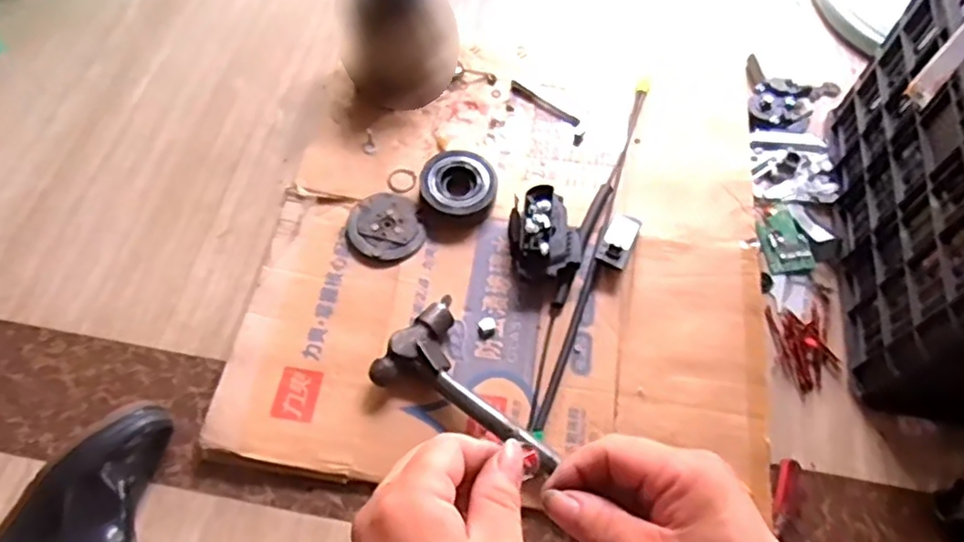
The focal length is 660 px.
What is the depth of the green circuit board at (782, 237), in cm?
91.0
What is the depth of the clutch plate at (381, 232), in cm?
88.6
